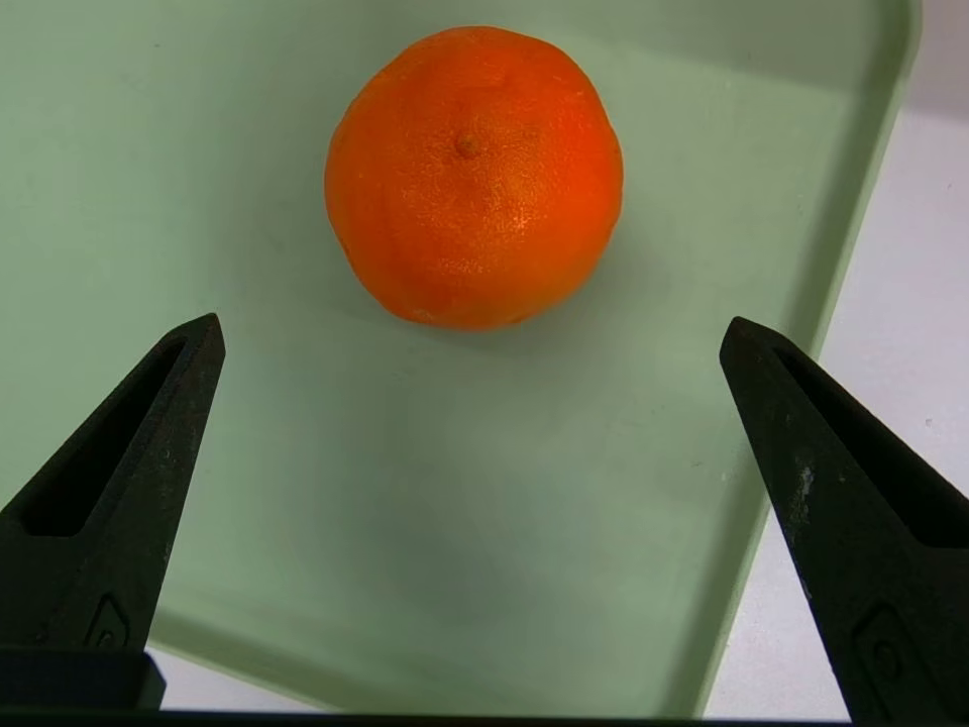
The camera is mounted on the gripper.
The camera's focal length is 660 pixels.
The mandarin is approximately 6.6 centimetres in width.
The distance from the camera to the mandarin is 13.8 centimetres.
